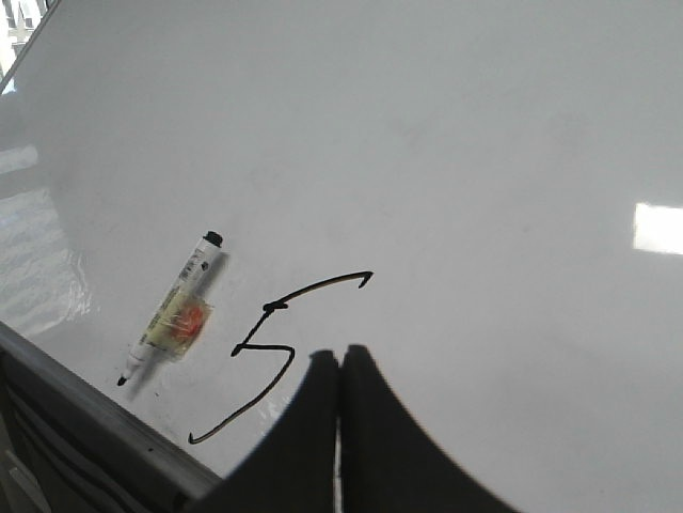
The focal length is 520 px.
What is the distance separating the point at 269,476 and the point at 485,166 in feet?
0.936

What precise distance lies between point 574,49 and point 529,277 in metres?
0.148

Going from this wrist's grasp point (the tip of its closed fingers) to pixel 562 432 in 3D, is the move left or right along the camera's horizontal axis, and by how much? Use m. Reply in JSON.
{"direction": "right", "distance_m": 0.101}

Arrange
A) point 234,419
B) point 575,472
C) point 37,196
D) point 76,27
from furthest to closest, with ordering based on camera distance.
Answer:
point 76,27 → point 37,196 → point 234,419 → point 575,472

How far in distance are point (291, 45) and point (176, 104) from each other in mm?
141

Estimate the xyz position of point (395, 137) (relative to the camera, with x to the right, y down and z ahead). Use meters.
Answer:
(0.035, -0.077, 0.371)

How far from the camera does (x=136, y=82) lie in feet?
1.941

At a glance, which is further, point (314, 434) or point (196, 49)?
point (196, 49)

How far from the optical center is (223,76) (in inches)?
20.05

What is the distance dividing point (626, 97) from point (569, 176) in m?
0.054

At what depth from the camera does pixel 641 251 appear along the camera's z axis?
26.0 cm

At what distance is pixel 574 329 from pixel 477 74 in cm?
18.5

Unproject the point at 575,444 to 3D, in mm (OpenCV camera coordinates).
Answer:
(106, 91, 243)

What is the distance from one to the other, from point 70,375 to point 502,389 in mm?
359

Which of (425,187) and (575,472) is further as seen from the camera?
(425,187)

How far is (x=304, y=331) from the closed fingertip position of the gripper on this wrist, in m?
0.232

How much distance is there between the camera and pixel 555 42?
0.332 metres

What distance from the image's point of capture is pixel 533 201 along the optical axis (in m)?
0.300

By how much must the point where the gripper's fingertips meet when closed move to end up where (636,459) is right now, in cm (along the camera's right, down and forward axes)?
(12.6, 6.1, 11.2)

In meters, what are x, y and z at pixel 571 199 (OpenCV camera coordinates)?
(0.124, -0.025, 0.289)

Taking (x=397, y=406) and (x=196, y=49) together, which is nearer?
(x=397, y=406)

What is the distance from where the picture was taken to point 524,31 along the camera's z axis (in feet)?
1.141

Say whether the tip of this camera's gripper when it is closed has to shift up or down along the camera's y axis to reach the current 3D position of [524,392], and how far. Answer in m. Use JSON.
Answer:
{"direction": "down", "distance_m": 0.042}

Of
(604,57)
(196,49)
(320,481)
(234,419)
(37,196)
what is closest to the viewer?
(320,481)

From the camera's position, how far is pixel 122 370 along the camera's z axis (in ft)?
1.373

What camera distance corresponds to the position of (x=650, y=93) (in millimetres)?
288

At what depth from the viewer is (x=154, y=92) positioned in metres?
0.564
